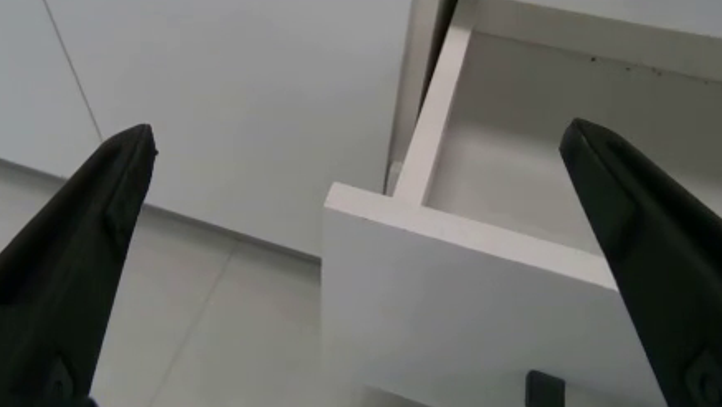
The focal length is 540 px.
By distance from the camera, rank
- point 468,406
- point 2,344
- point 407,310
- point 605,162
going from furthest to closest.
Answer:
point 468,406
point 407,310
point 605,162
point 2,344

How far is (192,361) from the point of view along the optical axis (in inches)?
27.98

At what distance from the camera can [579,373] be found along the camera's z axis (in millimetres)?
322

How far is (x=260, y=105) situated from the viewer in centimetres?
54.5

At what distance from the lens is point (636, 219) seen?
10.5 centimetres

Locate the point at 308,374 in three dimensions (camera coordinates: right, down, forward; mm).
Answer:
(-72, 222, 709)

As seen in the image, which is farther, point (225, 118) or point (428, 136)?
point (225, 118)

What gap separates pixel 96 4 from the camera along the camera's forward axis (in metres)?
0.502

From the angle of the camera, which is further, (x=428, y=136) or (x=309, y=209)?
(x=309, y=209)

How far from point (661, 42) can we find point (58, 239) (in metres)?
0.659

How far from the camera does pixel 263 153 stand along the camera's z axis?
597 millimetres

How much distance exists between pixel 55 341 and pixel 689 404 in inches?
3.89

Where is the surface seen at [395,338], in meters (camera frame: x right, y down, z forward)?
(0.021, 0.087, 0.357)

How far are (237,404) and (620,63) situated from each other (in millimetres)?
614

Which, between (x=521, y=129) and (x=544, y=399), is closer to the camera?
(x=544, y=399)

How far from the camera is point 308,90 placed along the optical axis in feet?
1.685

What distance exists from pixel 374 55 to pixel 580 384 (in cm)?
29.6

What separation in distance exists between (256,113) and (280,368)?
34.8 centimetres

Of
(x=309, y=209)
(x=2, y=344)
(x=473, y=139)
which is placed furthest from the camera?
(x=309, y=209)

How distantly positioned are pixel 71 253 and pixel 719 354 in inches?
3.94

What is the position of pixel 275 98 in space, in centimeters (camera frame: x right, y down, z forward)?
(-8.9, -10.6, 53.2)

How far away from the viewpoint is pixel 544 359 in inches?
12.73

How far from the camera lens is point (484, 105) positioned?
56.1cm
